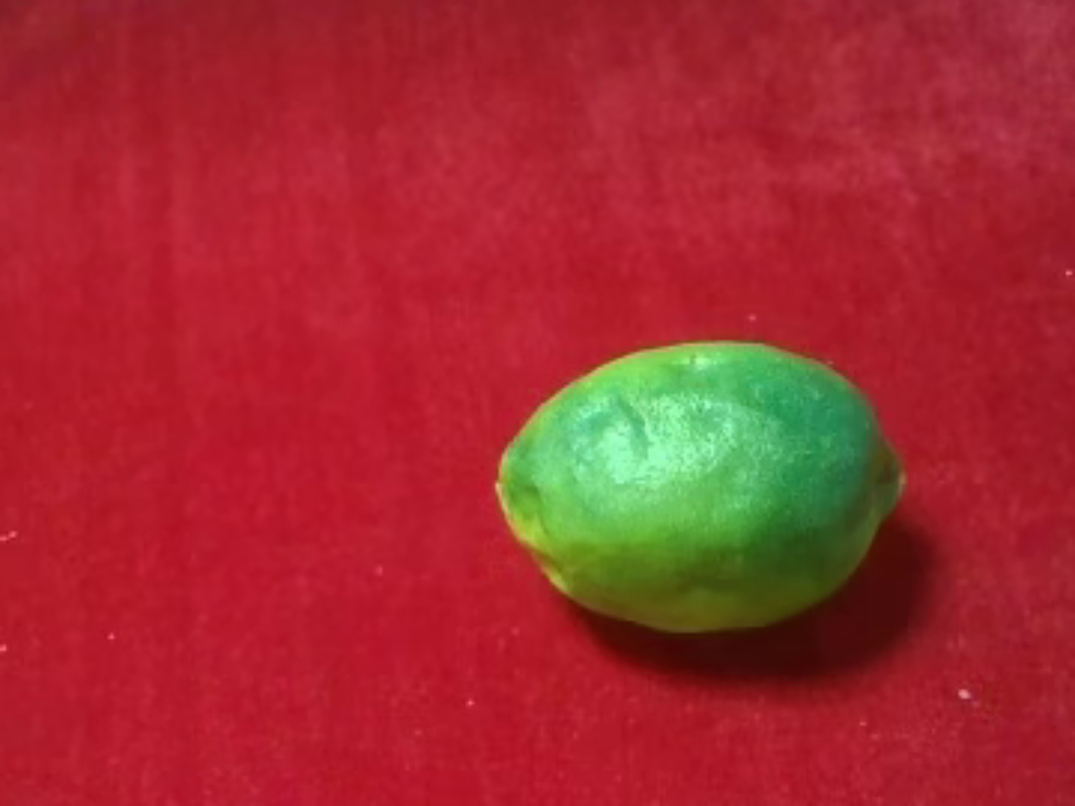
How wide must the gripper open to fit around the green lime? about 78 millimetres
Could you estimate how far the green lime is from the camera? about 380 millimetres
